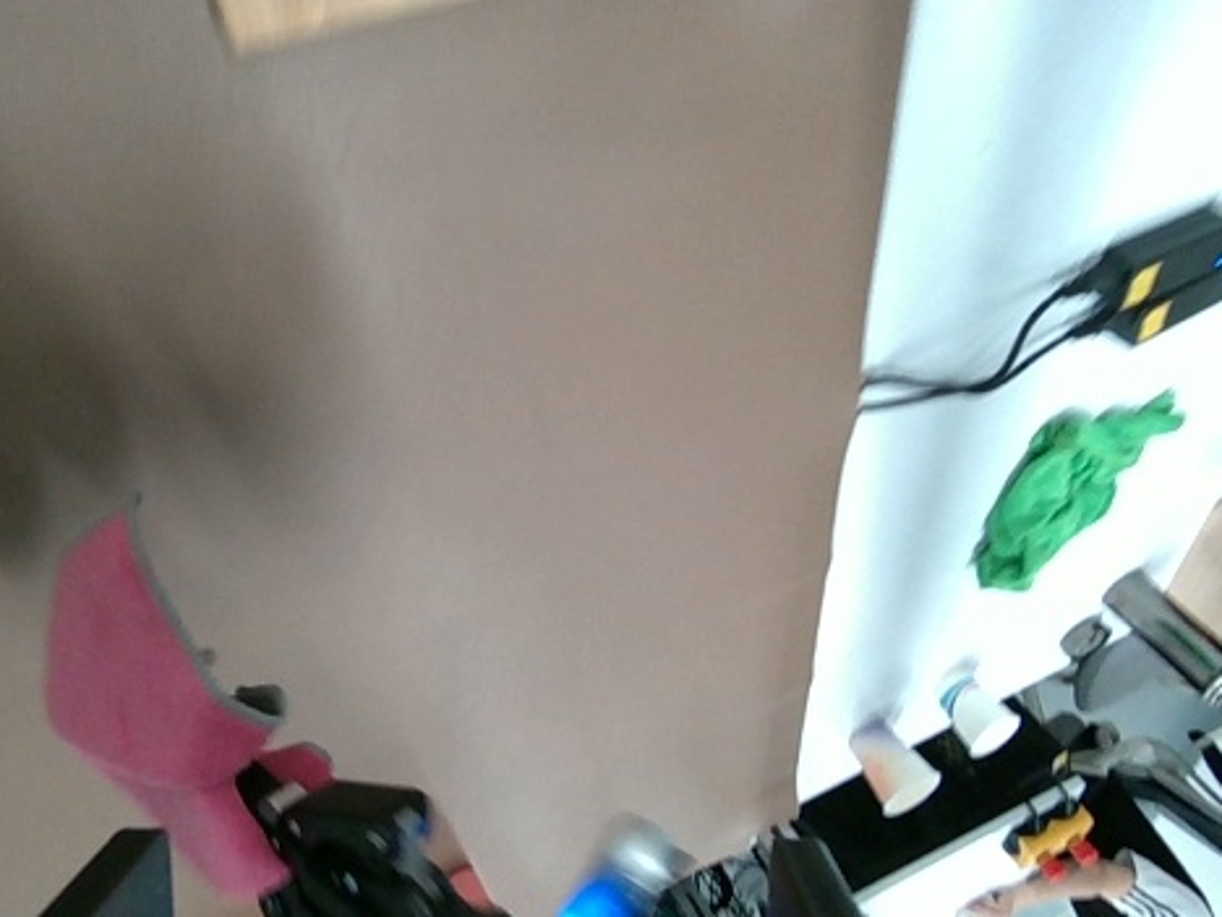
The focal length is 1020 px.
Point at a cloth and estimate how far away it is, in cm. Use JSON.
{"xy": [144, 701], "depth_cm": 37.6}
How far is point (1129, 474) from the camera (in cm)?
98.4
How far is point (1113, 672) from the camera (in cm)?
127.8
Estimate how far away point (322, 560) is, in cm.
60.3
